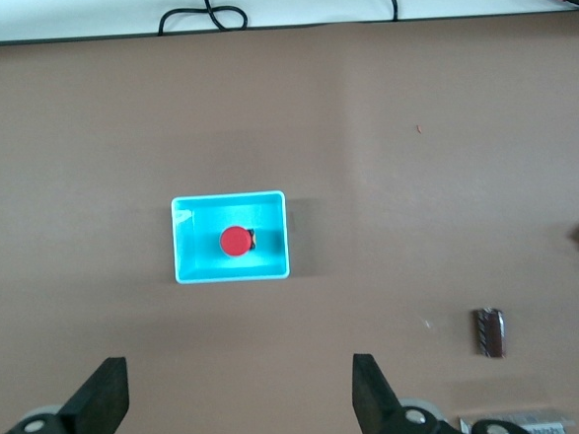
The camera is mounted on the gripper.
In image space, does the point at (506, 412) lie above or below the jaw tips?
below
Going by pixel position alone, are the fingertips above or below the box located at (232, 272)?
below
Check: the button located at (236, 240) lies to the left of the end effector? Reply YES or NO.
YES
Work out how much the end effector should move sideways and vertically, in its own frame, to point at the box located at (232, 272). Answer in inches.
1.4in left and 1.5in down
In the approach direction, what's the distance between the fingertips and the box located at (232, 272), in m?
0.347m
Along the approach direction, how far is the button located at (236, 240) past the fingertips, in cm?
30.7cm
